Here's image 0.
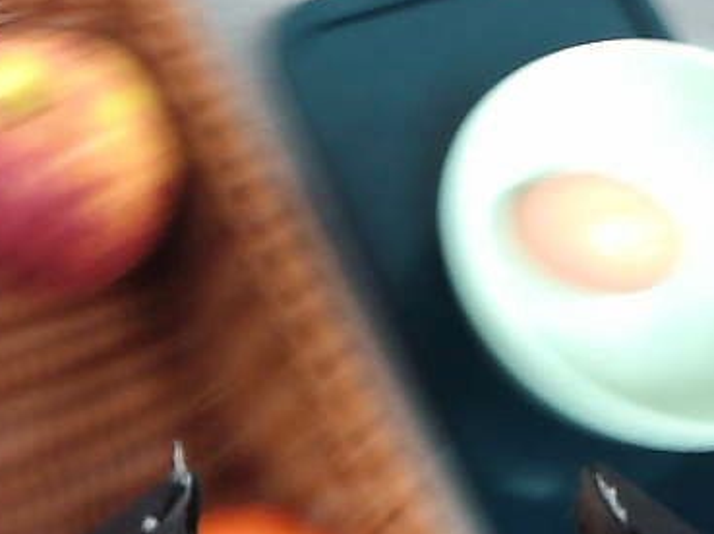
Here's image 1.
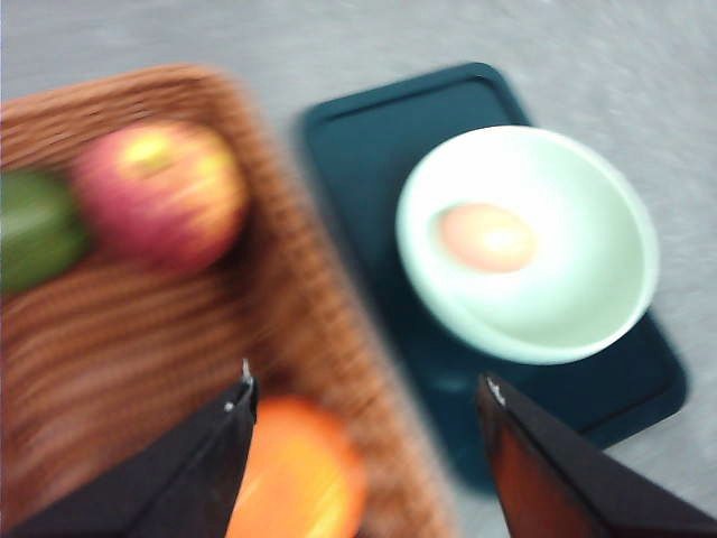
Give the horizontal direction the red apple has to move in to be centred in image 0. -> right
